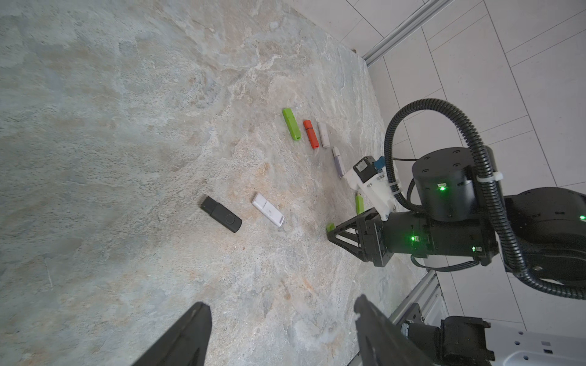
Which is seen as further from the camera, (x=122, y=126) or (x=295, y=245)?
(x=295, y=245)

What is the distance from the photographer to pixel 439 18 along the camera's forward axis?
2.014ft

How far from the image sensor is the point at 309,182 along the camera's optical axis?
0.369 metres

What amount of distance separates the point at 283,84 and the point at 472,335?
1.762 ft

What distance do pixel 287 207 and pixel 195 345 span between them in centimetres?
25.0

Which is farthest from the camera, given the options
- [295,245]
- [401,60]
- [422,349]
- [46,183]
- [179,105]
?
[401,60]

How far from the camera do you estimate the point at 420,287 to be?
21.86 inches

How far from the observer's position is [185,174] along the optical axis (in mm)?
235

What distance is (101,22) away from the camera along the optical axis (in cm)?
21.5

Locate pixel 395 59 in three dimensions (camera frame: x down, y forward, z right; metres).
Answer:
(-0.430, 0.705, 0.383)

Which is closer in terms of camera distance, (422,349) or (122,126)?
(122,126)

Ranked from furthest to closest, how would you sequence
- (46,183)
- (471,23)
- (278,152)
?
1. (471,23)
2. (278,152)
3. (46,183)

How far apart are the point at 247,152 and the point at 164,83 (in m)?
0.124

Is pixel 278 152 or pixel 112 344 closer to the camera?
pixel 112 344

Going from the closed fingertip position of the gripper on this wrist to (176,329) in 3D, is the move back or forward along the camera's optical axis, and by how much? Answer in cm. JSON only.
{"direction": "back", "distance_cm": 2.2}

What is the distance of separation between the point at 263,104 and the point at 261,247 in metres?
0.218

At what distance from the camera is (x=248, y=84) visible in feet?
1.079

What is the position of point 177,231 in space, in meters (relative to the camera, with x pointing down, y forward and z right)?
(0.038, 0.216, -0.113)

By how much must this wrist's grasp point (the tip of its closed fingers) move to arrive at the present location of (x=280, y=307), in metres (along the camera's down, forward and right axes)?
(0.094, 0.179, -0.006)

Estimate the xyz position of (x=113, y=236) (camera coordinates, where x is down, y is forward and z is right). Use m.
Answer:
(0.037, 0.183, -0.152)

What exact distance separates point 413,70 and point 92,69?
0.816 metres

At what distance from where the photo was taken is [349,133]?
513 mm

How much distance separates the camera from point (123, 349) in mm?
169

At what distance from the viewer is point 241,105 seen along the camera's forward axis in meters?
0.311

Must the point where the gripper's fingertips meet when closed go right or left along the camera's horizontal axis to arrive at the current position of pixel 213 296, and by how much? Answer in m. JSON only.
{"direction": "left", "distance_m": 0.078}

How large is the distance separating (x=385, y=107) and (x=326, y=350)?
0.732 m

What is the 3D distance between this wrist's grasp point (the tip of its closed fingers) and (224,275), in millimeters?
163
